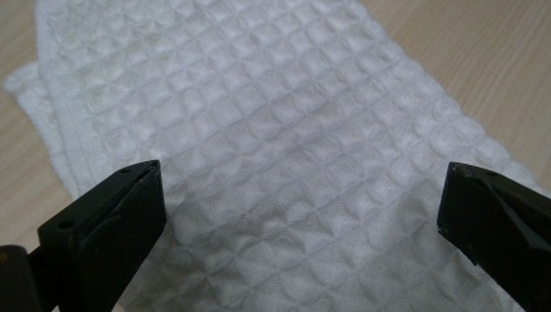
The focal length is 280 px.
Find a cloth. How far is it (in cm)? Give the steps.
Location: (273, 142)
Edges: (51, 156), (510, 156)
Size in the image = 510 - 51 = 459 px
Real size ≈ 19.3 cm
Depth = focal length · real size / size in the image = 280 · 19.3 / 459 = 11.8 cm
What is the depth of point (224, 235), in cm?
10.7
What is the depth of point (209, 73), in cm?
13.3
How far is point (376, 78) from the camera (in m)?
0.13
